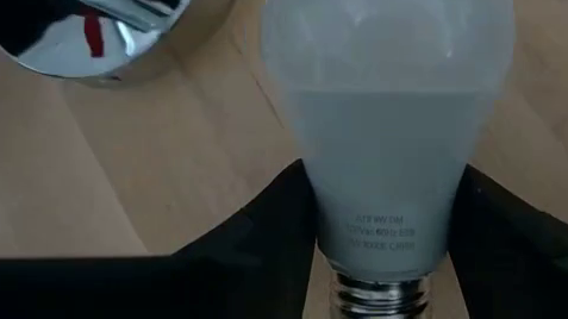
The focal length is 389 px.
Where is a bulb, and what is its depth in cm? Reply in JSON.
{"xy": [387, 105], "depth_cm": 7.2}
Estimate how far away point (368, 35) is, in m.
0.07
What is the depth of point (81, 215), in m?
0.14
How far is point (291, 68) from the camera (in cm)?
7.6
